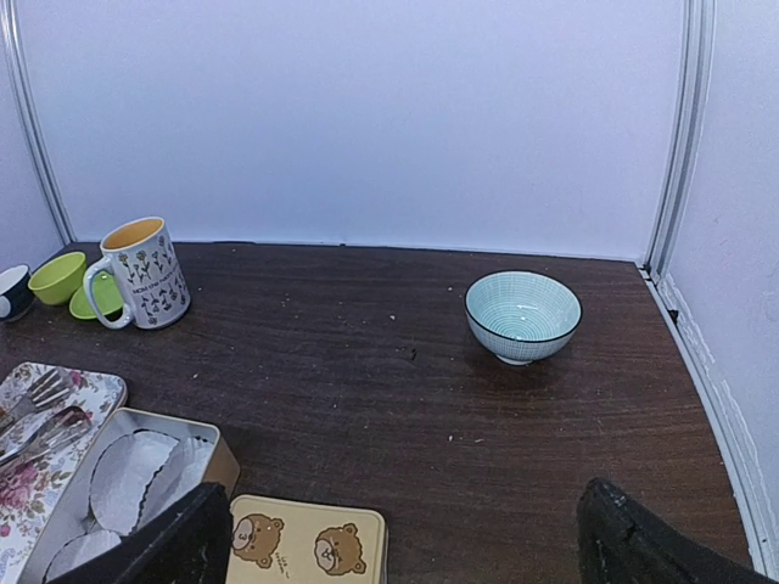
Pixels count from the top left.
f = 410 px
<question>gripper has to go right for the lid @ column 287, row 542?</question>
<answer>No</answer>
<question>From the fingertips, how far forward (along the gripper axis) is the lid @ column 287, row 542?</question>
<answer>8.7 centimetres</answer>
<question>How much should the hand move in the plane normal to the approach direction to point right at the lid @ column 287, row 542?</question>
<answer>Left 7.5 centimetres, down 16.6 centimetres</answer>
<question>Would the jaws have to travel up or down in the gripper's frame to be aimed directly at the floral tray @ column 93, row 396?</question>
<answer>Down</answer>
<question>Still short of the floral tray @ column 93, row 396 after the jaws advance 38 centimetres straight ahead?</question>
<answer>No</answer>
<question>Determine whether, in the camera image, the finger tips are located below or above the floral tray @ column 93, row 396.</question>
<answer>Below</answer>
